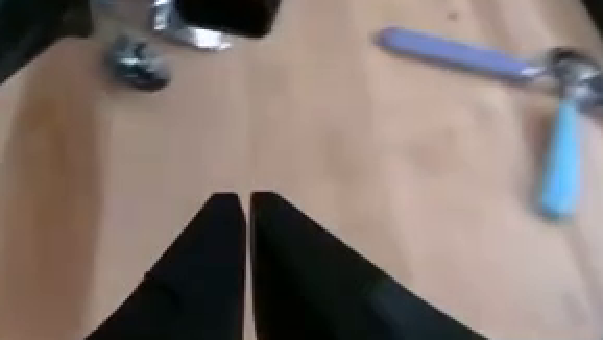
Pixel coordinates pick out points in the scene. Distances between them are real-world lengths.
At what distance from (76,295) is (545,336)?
199mm

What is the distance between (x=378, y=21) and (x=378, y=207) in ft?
0.466

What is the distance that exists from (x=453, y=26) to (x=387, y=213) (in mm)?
171

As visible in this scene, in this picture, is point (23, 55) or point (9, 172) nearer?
point (23, 55)

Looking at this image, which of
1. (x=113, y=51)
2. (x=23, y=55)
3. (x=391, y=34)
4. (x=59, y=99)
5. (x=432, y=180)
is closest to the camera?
(x=23, y=55)

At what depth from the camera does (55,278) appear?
0.805 ft

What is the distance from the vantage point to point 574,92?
43.3 cm

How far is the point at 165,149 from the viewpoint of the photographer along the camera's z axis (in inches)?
11.84

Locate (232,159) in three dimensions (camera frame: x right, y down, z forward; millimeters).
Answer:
(-32, -5, 312)

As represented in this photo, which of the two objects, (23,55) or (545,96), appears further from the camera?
(545,96)

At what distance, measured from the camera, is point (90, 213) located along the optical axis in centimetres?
26.7

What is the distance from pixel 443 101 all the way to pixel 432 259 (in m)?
0.109

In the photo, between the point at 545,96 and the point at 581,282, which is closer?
the point at 581,282

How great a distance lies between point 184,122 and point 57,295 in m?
0.106

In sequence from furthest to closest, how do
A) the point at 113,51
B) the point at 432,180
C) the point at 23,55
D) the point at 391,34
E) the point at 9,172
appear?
the point at 391,34 > the point at 432,180 > the point at 113,51 > the point at 9,172 > the point at 23,55

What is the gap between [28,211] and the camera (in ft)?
0.842

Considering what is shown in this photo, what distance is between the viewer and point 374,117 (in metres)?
0.364

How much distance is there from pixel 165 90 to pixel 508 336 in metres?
0.185

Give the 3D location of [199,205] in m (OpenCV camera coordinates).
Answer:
(-0.044, 0.015, 0.290)

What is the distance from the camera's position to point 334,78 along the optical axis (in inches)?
14.68

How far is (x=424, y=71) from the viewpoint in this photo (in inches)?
15.88

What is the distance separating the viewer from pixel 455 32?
44.0 centimetres

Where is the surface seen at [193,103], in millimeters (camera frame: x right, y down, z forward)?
(-53, -32, 324)
